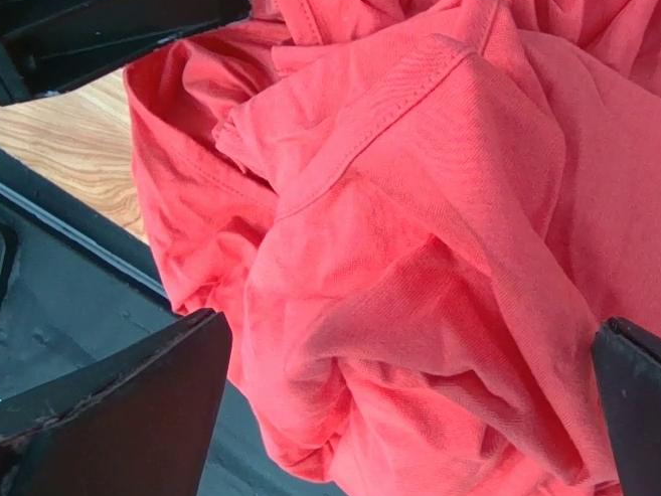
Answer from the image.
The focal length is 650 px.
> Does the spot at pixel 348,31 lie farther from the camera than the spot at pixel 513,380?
Yep.
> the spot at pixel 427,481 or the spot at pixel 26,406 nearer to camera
The spot at pixel 26,406.
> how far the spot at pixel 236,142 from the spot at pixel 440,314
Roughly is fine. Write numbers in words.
Eleven centimetres.
